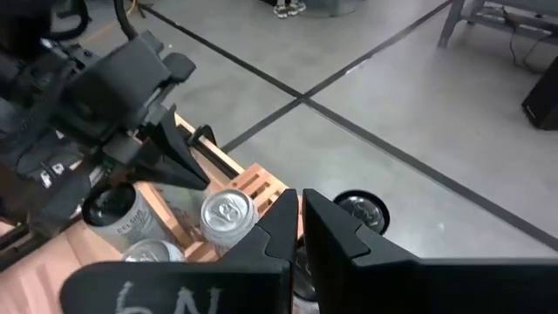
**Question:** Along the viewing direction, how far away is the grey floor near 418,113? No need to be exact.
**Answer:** 2.0 m.

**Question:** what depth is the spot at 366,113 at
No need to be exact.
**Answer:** 2.0 m.

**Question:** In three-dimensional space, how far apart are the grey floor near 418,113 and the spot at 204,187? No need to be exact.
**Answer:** 2.1 m.

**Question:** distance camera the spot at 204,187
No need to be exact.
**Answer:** 0.3 m.

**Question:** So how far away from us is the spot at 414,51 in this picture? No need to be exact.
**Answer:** 2.5 m.

